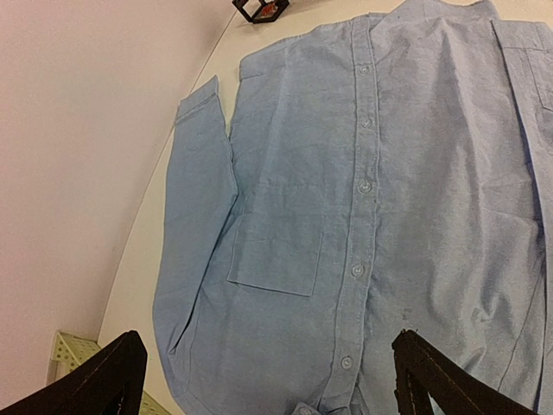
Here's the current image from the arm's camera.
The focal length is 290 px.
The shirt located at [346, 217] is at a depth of thirty centimetres.
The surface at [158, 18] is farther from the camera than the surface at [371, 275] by twenty-seven centimetres.
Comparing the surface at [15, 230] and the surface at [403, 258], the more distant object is the surface at [15, 230].
